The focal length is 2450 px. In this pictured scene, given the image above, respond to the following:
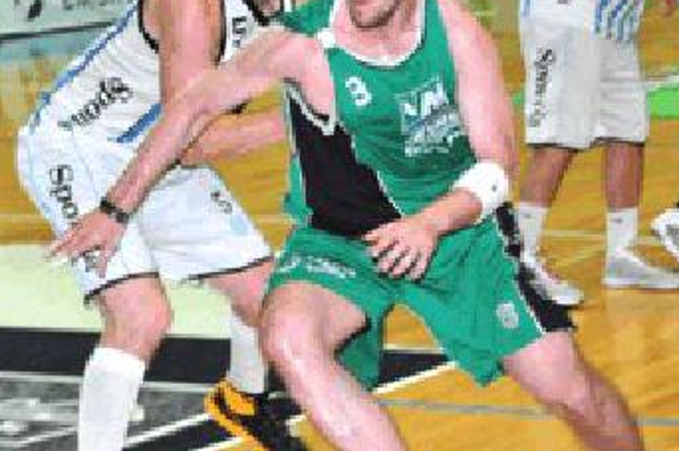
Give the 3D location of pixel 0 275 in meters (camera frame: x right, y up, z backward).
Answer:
(-1.52, -0.22, -11.05)

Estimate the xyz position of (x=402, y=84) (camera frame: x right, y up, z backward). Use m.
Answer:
(0.15, 0.35, -6.04)

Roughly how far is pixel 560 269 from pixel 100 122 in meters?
3.78

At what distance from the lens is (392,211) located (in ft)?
20.5

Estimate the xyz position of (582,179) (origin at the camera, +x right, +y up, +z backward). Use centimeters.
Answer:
(129, 24, -1300)

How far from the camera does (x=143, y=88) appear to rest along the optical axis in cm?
713

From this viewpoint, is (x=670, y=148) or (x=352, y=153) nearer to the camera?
(x=352, y=153)

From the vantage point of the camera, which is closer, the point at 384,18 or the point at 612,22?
the point at 384,18

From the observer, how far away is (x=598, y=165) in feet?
44.3

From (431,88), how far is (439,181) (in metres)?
0.28

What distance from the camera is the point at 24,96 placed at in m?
17.5

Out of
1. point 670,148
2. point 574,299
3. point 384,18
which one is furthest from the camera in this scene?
point 670,148

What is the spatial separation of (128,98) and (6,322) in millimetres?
3040

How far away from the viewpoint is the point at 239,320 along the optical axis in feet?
24.5

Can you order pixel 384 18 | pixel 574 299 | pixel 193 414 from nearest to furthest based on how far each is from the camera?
pixel 384 18 → pixel 193 414 → pixel 574 299

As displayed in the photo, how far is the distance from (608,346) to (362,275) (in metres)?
2.89

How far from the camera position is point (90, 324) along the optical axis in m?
9.83

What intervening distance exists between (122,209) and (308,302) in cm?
52

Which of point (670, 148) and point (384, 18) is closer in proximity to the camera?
point (384, 18)

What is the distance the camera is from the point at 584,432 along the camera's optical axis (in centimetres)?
624

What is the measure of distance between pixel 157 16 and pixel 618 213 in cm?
381

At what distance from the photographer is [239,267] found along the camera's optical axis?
7.26 m

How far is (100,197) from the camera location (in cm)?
711
